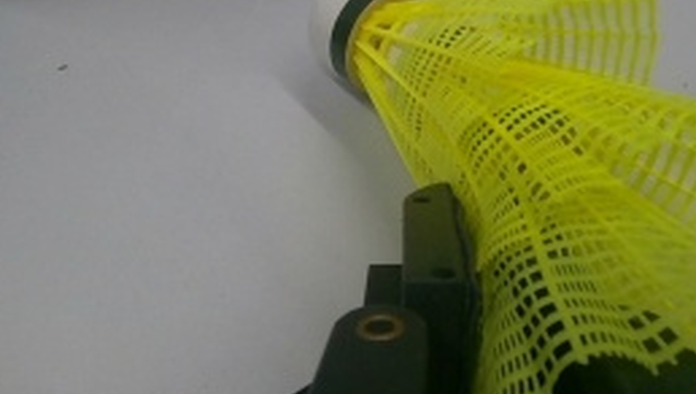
From the camera, how far is the spot at [397, 201]?

14 centimeters

Quick sanity check: the spot at [227, 168] more than 10 centimeters out from the camera?

yes

Straight-line distance, the spot at [163, 90] to the spot at [227, 168]?

3 centimeters

Which lies at the greater depth: the spot at [98, 147] or the spot at [22, 31]?

the spot at [22, 31]

depth of the spot at [14, 233]

14 centimeters

I'd like the distance from the camera to the spot at [163, 90].

16 centimeters

How far back from the lens is the spot at [39, 249]?

14 centimeters

